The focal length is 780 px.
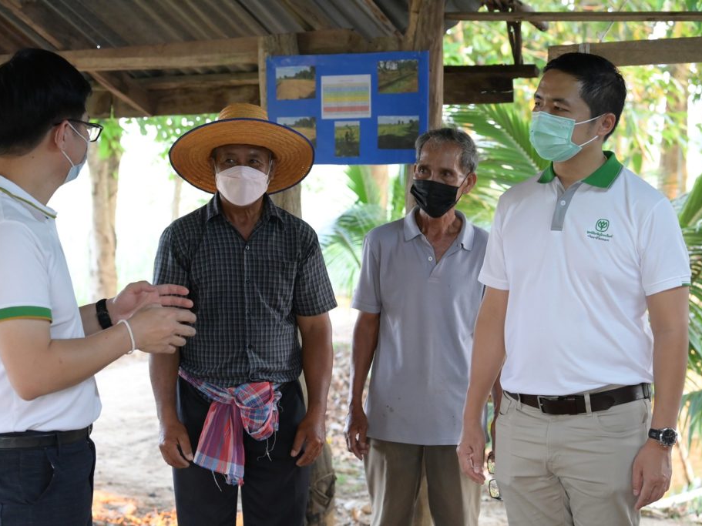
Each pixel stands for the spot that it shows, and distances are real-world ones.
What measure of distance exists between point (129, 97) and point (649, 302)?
3.94 metres

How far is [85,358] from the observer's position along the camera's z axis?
208cm

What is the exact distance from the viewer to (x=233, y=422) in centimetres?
297

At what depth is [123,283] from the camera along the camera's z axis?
17.9m

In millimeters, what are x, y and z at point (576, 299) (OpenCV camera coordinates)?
(709, 116, 2465)

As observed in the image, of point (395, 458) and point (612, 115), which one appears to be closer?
point (612, 115)

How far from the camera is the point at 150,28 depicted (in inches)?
182

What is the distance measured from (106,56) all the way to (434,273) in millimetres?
2655

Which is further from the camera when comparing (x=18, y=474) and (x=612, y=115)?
(x=612, y=115)

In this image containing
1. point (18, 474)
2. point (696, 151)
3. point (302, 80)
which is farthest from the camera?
point (696, 151)

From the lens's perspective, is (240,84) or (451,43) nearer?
(240,84)

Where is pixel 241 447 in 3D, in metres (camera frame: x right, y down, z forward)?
(-0.42, 0.70, 2.98)

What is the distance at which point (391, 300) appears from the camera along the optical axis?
332cm

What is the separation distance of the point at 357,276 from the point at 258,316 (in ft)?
19.1

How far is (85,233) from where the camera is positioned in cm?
1898

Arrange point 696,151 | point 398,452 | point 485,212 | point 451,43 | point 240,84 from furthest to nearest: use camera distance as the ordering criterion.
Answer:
point 696,151 > point 451,43 > point 485,212 > point 240,84 > point 398,452

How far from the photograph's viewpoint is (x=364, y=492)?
6.53 metres

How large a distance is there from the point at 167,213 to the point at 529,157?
1645cm

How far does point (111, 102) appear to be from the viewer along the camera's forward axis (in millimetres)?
5763

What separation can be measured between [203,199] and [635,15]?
1318cm

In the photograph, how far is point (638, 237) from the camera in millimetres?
2425

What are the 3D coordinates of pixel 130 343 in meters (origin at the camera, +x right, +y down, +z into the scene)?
(-0.62, 0.23, 2.19)

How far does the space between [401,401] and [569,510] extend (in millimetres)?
882
